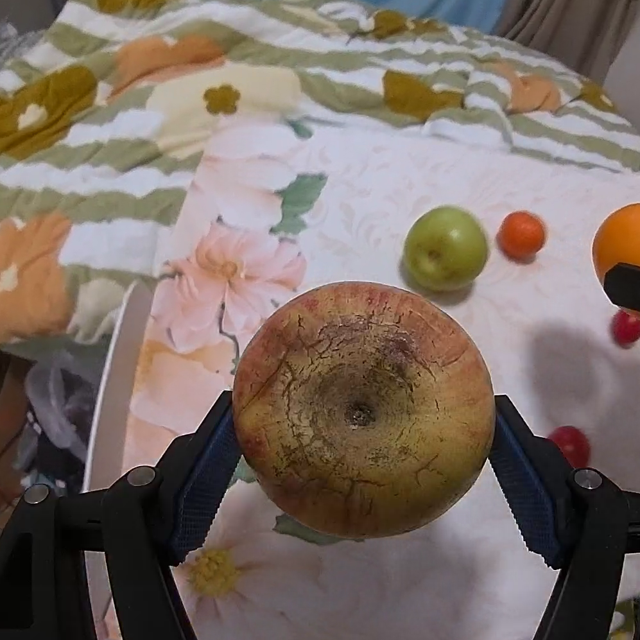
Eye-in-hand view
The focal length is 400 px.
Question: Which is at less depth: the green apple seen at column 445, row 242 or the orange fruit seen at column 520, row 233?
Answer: The green apple.

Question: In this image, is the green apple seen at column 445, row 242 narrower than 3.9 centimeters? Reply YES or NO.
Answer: NO.

